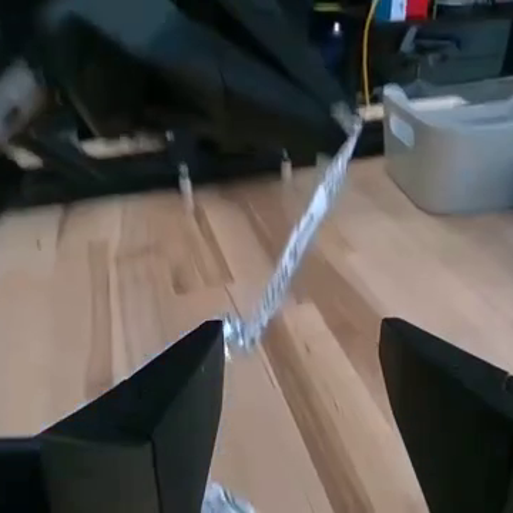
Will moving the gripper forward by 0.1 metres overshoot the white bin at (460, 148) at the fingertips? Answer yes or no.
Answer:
no
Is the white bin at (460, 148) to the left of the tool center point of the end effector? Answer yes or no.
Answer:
no
